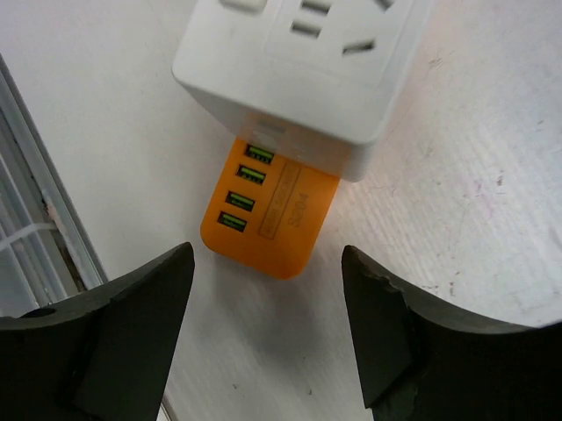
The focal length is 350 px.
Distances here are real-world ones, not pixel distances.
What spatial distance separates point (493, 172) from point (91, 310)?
17.6 cm

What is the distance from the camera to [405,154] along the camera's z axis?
0.17 metres

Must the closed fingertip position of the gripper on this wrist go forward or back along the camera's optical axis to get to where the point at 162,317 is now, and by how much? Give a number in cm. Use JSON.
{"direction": "back", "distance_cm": 3.5}

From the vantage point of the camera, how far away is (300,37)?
8.5cm

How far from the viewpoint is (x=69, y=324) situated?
67 mm

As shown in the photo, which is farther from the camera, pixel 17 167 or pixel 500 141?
pixel 17 167

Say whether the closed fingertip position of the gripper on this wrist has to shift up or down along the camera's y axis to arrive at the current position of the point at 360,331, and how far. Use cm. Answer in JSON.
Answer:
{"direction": "down", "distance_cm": 2.3}

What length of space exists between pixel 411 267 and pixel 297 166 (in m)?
0.08

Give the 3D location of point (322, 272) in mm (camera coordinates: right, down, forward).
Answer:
(21, 28, 173)

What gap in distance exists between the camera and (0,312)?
0.640 feet

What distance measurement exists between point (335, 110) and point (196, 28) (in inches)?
1.71

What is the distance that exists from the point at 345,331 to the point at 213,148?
116 millimetres

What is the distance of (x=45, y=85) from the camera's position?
0.19 m

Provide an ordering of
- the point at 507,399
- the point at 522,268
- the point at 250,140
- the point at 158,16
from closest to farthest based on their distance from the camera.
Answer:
the point at 507,399 < the point at 250,140 < the point at 522,268 < the point at 158,16

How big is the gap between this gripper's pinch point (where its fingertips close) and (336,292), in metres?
0.05

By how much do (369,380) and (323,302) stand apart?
68mm

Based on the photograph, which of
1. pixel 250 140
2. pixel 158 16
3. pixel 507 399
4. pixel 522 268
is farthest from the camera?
pixel 158 16

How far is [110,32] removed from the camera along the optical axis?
0.625 feet

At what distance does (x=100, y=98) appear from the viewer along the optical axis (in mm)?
190

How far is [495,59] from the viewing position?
167mm

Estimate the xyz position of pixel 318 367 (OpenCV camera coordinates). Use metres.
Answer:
(0.019, 0.076, 0.172)

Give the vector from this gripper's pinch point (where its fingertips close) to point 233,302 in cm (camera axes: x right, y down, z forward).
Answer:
(-1.9, 2.8, 2.8)

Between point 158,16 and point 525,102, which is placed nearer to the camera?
point 525,102

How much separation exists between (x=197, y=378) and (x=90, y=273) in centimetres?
8.3

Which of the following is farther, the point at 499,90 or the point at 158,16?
the point at 158,16

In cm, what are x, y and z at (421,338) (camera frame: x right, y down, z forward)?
(2.8, 2.4, 6.7)

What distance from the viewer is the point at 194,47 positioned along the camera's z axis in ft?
0.29
